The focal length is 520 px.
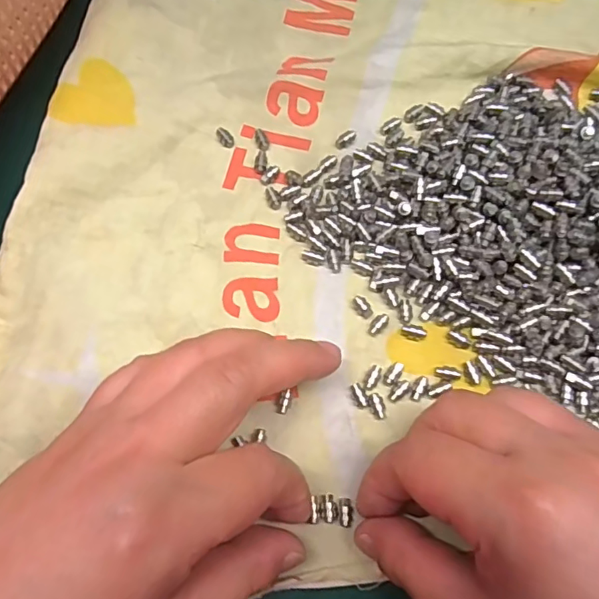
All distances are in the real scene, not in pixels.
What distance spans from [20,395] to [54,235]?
7.1 cm

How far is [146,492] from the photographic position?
14.2 cm

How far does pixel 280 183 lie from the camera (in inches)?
9.58

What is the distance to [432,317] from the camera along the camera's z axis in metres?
0.22

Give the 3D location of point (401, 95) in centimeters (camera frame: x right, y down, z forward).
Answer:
(5.0, -10.0, 25.9)

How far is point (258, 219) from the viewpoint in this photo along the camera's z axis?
0.24 metres

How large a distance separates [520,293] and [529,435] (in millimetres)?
81

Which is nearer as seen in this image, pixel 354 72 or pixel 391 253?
pixel 391 253

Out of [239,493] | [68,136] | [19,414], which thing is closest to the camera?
[239,493]

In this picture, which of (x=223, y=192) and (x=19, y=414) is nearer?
(x=19, y=414)

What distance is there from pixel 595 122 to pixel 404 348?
0.14m

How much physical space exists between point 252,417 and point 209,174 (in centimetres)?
11.6

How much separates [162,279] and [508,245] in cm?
14.9

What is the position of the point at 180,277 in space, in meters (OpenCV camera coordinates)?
(-0.053, -0.010, 0.232)

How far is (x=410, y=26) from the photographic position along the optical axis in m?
0.27

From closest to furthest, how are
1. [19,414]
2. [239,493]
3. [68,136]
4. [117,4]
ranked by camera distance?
1. [239,493]
2. [19,414]
3. [68,136]
4. [117,4]

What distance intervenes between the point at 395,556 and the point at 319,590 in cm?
3.6

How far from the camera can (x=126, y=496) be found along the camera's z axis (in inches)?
5.54

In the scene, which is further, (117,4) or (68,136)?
(117,4)

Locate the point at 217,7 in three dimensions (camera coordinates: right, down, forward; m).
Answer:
(-0.044, -0.156, 0.279)

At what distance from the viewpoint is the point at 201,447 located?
156 mm

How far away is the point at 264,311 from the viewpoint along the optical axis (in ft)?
0.74

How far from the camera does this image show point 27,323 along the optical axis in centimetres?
22.4
